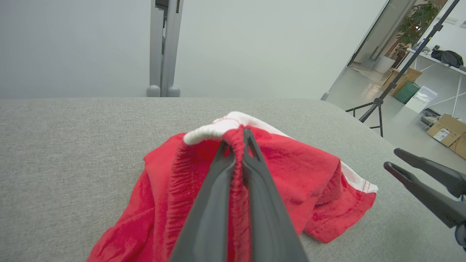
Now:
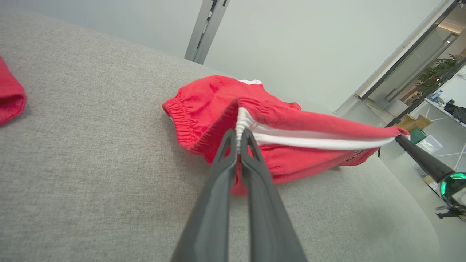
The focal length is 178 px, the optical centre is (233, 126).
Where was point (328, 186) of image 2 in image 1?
[361, 241]
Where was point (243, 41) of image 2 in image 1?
[212, 46]
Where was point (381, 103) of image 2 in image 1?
[367, 63]
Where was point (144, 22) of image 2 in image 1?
[88, 56]
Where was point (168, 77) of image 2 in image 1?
[111, 152]
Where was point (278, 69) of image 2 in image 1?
[259, 65]
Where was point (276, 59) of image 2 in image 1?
[254, 55]
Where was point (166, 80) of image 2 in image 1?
[108, 162]
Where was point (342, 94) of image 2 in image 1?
[332, 72]
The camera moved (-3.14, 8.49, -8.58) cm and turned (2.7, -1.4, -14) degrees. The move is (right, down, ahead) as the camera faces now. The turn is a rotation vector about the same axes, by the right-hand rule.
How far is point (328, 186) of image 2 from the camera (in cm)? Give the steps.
Same point in image 1: (361, 241)
Lens distortion: too large to triangulate
Estimated depth ~ 28.1 cm
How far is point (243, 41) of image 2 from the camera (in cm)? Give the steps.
Same point in image 1: (212, 46)
Lens distortion: small
Corrected for the turn = (212, 46) rotated by (-2.7, 1.4, 14) degrees = (235, 54)
Disparity in y = 54 - 41 = 13 px
Pixels from centre = 54 - 126 = -72 px
Depth = (focal length * move down - pixels from centre * move ahead) / disparity = (178 * 8.49 - (-72) * (-8.58)) / 13 = (1511.22 - 617.76) / 13 = 893.46 / 13 = 68.7 cm
